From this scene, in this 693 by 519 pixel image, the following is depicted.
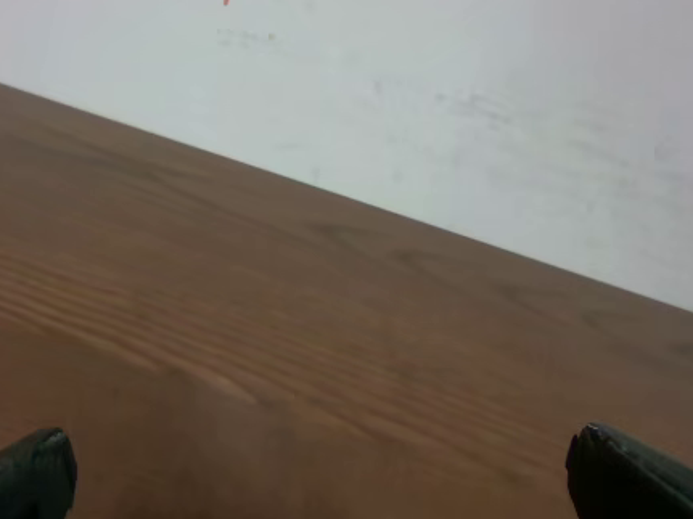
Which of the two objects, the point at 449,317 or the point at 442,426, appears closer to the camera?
the point at 442,426

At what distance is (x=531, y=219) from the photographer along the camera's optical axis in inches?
24.05

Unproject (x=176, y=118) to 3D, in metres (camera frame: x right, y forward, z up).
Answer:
(-0.198, 0.598, 0.163)

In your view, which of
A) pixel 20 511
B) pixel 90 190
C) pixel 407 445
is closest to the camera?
pixel 20 511

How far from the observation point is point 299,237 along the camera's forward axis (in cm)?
50.9

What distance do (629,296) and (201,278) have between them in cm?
50.1

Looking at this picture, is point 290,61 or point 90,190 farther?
point 290,61

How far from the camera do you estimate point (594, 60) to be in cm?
52.5

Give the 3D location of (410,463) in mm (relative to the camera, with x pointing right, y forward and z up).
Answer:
(39, 316, -124)

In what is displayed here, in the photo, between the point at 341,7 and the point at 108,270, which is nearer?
the point at 108,270

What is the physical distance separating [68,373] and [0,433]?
0.162 ft

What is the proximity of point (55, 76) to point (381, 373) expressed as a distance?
20.17 inches

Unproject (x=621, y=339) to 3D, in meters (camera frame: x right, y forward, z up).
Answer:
(0.276, 0.533, -0.081)

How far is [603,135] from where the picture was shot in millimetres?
558

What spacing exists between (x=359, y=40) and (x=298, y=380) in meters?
0.362

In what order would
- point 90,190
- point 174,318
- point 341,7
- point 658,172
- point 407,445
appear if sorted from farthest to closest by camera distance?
point 658,172 → point 341,7 → point 90,190 → point 174,318 → point 407,445

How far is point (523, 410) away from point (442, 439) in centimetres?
8.6

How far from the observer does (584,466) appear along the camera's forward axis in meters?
0.092

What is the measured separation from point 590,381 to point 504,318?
0.090 m

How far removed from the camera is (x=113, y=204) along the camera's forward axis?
458 mm

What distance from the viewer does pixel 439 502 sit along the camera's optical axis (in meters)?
0.299

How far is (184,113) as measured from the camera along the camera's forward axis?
1.948 feet

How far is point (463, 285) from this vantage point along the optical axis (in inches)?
20.74
